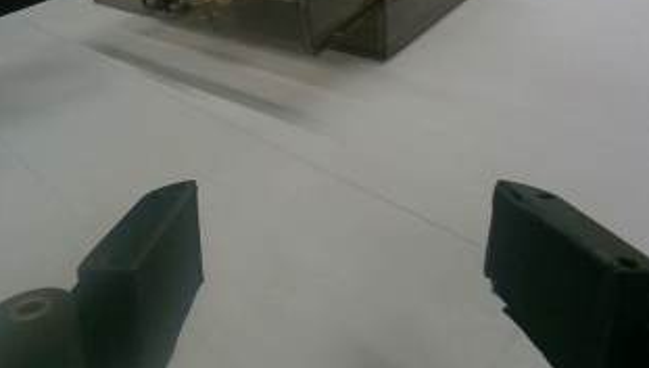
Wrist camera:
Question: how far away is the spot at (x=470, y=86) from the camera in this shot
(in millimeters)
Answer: approx. 256 millimeters

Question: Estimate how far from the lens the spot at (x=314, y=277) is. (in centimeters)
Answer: approx. 17 centimeters

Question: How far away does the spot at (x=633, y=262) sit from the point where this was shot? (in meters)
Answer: approx. 0.07 meters

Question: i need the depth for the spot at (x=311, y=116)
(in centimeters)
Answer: approx. 25 centimeters

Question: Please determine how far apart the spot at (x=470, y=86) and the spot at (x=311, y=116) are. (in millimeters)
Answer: approx. 90 millimeters

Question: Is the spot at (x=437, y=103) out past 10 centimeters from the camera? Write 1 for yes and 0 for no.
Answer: 1

